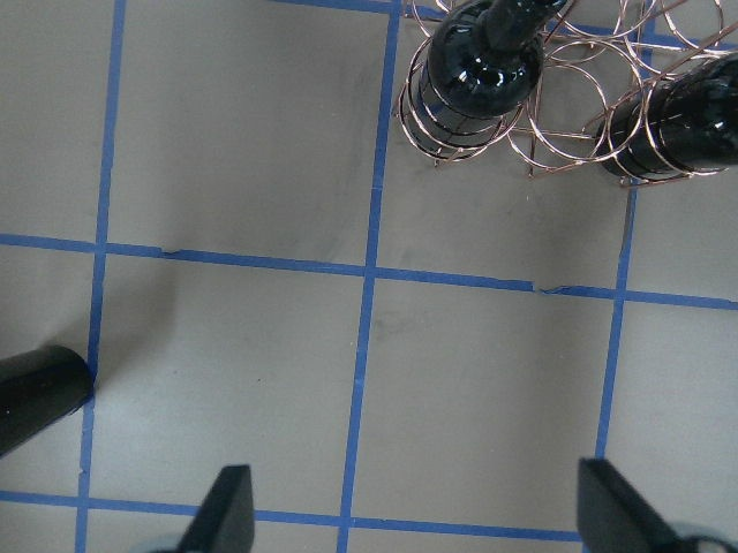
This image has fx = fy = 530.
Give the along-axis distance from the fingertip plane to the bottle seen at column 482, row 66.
The bottle seen at column 482, row 66 is 6.8 in ahead.
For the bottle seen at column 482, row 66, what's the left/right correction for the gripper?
Probably 2.1 in right.
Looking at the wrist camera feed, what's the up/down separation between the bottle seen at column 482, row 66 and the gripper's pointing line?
You need 6.6 in up.
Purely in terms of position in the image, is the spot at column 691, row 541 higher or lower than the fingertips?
The spot at column 691, row 541 is lower in the image.
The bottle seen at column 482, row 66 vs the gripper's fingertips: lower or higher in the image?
The bottle seen at column 482, row 66 is higher in the image.
